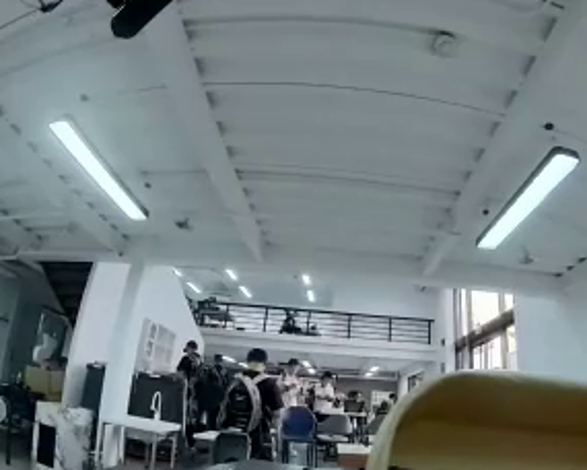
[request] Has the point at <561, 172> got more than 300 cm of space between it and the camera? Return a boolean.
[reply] False
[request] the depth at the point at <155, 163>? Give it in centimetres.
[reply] 277.3
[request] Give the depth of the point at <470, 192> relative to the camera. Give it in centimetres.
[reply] 218.6
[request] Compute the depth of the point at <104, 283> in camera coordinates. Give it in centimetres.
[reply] 422.9
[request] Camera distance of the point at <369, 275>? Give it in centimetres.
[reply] 342.3
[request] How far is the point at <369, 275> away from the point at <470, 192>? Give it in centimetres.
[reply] 155.8
